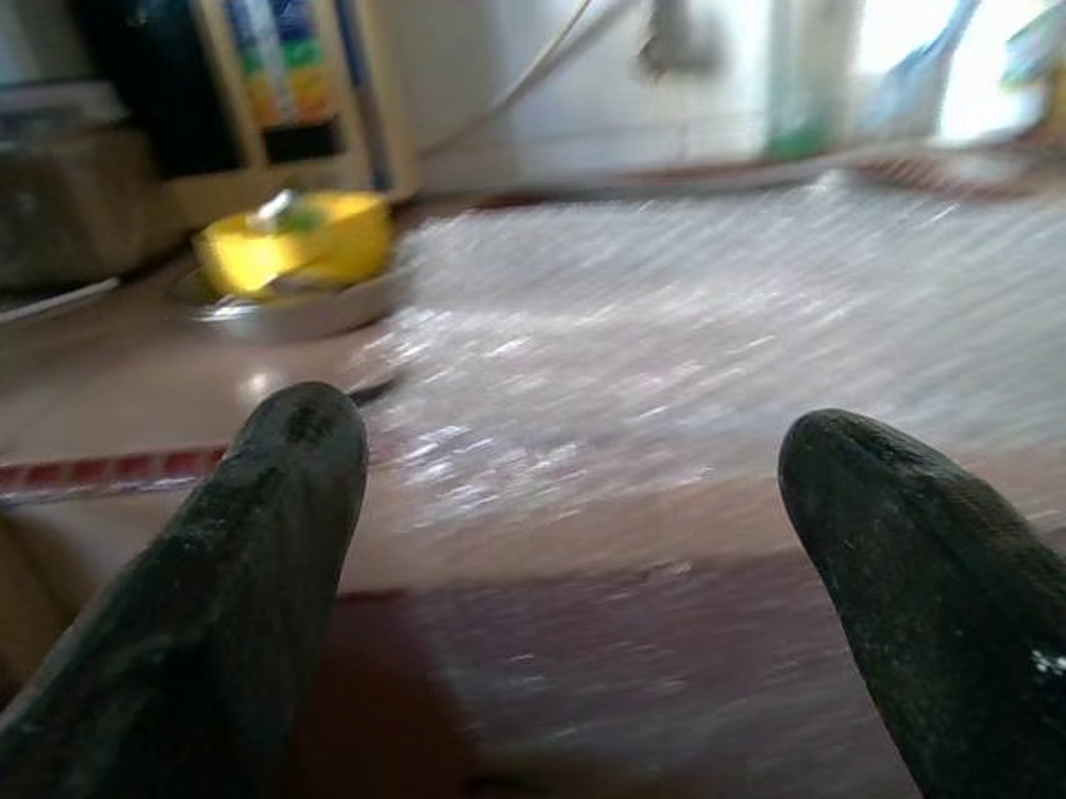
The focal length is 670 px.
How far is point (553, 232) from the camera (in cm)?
37.8
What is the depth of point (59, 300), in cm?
48.7
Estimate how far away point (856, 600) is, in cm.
8.3
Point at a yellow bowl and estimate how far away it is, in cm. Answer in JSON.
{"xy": [338, 253], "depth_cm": 40.5}
